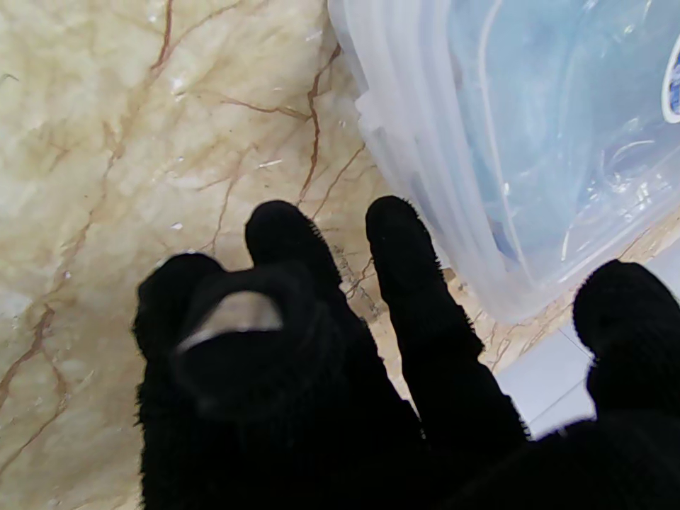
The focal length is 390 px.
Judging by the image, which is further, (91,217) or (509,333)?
(509,333)

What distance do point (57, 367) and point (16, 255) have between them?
56 millimetres

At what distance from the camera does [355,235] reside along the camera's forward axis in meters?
0.193

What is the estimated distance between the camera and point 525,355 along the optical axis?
13.55 inches

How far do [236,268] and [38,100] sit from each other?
8.7 centimetres

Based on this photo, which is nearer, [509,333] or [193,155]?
[193,155]

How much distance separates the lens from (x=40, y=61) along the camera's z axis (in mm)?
118

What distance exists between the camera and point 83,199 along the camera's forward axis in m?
0.142

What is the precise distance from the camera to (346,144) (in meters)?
0.164

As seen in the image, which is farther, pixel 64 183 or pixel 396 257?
pixel 64 183

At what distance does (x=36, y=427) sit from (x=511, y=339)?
1.020 ft

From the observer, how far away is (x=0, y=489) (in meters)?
0.200

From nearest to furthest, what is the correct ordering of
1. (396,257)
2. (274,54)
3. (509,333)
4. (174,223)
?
1. (396,257)
2. (274,54)
3. (174,223)
4. (509,333)

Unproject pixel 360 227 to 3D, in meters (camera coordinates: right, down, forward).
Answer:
(0.011, -0.014, 0.191)

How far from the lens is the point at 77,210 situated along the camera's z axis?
14.4 cm

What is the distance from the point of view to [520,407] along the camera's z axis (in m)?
0.326

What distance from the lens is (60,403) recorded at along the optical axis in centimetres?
18.5

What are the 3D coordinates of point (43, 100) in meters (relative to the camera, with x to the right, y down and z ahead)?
(-0.087, -0.046, 0.124)

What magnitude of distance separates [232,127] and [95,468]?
19.4 centimetres

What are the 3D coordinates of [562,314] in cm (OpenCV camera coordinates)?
(20.1, 5.3, 32.9)

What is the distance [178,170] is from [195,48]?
0.137 ft

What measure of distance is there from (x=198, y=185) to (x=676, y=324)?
0.150 metres

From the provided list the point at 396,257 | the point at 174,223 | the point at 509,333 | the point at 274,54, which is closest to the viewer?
the point at 396,257
